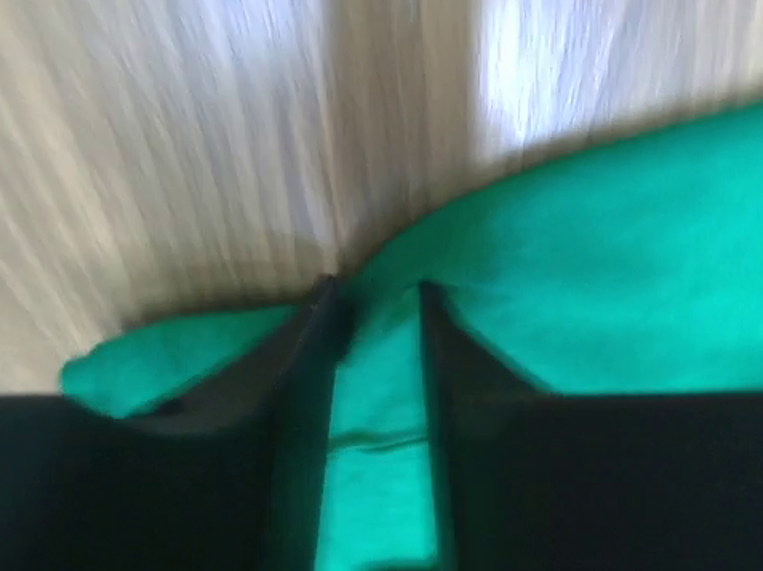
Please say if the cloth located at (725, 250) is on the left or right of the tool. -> Hmm, right.
